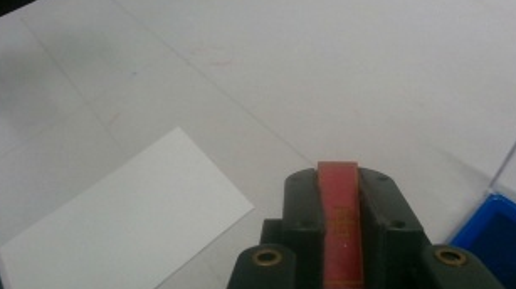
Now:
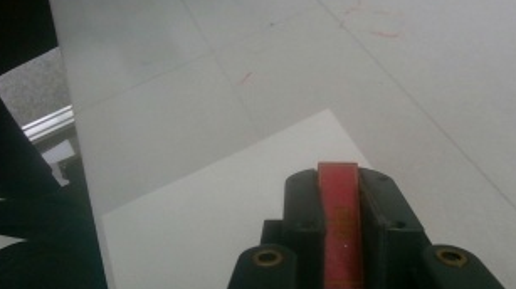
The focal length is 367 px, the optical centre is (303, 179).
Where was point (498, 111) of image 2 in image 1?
[302, 101]
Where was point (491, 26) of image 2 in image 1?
[298, 42]
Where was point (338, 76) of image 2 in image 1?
[186, 101]
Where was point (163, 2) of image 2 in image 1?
[44, 72]
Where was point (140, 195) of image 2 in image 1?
[32, 225]
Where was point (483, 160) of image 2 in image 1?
[291, 137]
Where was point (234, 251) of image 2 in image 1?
[110, 246]
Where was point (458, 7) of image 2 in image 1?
[274, 33]
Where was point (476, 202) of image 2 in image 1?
[286, 167]
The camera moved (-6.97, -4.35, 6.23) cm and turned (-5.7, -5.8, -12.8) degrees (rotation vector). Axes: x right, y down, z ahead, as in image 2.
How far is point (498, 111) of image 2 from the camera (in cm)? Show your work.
Match in image 1: (302, 101)
Lens distortion: small
Corrected for the turn = (302, 101) rotated by (5.7, 5.8, 12.8) degrees = (362, 67)
Parallax in x = 362 - 498 = -136 px
Pixels from centre = 362 - 303 = 59 px
Depth = (focal length · move right - pixels from centre · move ahead) / parallax = (367 · (-6.97) - 59 · 6.23) / (-136) = (-2557.99 - 367.57) / (-136) = -2925.56 / (-136) = 21.5 cm
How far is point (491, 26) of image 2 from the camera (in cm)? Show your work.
Match in image 1: (298, 42)
Lens distortion: small
Corrected for the turn = (298, 42) rotated by (5.7, 5.8, 12.8) degrees = (372, 4)
Parallax in x = 372 - 491 = -119 px
Pixels from centre = 372 - 303 = 69 px
Depth = (focal length · move right - pixels from centre · move ahead) / parallax = (367 · (-6.97) - 69 · 6.23) / (-119) = (-2557.99 - 429.87) / (-119) = -2987.86 / (-119) = 25.1 cm
